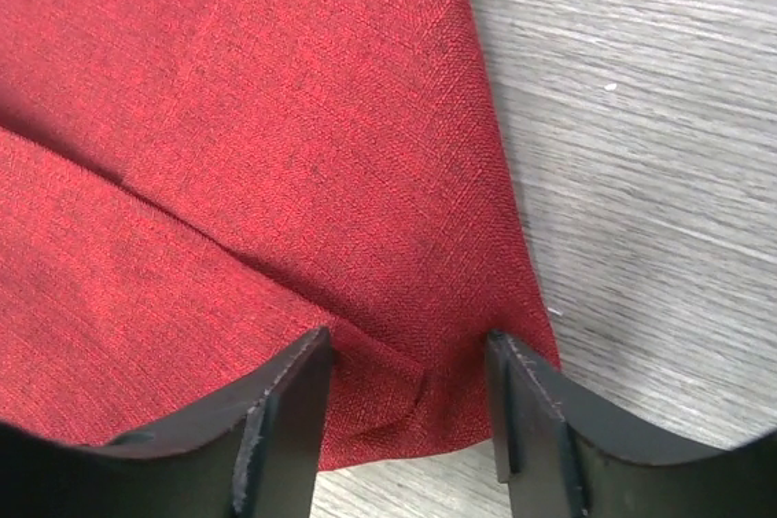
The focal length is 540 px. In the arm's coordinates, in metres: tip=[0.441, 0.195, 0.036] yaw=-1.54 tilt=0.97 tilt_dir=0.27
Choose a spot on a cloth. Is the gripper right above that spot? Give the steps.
Cloth: pixel (242, 153)
Where the gripper would land: (413, 347)
Gap right in the picture ~ -0.060 m
Gap up in the picture ~ 0.061 m
Picture right, in the arm's axes = (cos(yaw), sin(yaw)) = (cos(-1.54), sin(-1.54)) = (0.031, -1.000)
Picture up, in the arm's axes = (-sin(yaw), cos(yaw)) = (1.000, 0.031)
Move = gap right * picture right + gap up * picture up = -0.060 * (0.031, -1.000) + 0.061 * (1.000, 0.031) = (0.059, 0.062) m
New position = tip + move = (0.441, 0.195) + (0.059, 0.062) = (0.500, 0.257) m
Distance to move = sqrt(0.059**2 + 0.062**2) = 0.086 m
Lined up (within 0.02 m)? 0.086 >= 0.02, so no
